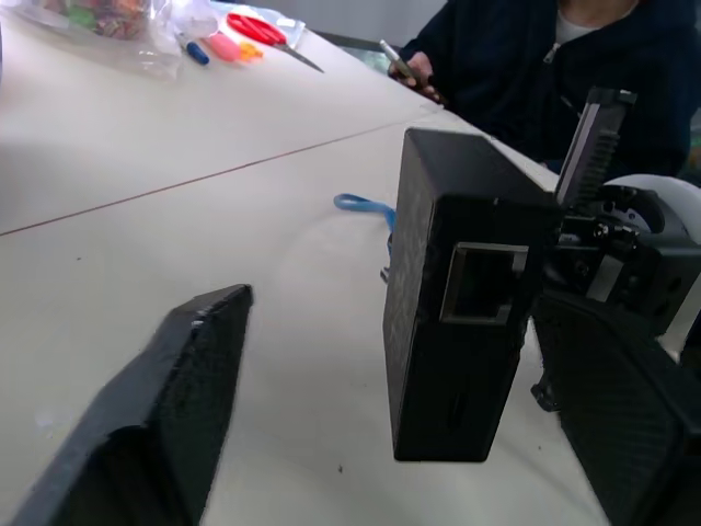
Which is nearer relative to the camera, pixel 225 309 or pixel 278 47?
pixel 225 309

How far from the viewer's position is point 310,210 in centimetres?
32.7

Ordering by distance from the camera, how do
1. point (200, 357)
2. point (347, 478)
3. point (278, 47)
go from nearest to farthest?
point (200, 357)
point (347, 478)
point (278, 47)

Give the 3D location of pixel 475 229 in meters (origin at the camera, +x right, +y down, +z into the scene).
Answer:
(0.023, -0.006, 0.079)

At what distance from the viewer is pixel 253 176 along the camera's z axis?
1.097 ft

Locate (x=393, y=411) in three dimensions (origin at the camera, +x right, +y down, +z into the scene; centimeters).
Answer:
(1.1, 3.7, 10.9)

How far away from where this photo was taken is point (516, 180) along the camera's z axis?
0.087 m

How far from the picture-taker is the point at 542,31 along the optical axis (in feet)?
2.763

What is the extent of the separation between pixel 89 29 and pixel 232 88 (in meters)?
0.134

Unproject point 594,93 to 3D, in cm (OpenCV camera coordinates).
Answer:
(8.1, -5.7, 14.3)

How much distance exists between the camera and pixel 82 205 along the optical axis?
0.805 feet

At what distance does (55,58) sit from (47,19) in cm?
6.0

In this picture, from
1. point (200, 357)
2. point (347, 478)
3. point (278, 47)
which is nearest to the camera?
point (200, 357)

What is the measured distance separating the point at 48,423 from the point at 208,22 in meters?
0.456

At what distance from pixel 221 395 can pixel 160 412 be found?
2.2cm

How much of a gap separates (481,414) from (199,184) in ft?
0.852

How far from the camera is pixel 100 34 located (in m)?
0.400

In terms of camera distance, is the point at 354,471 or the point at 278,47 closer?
the point at 354,471

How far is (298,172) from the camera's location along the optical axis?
36.4cm

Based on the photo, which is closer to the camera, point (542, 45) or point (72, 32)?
point (72, 32)

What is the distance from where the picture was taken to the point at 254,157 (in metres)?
0.359

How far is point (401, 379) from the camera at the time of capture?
96 millimetres

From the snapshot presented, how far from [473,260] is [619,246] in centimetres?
9.1
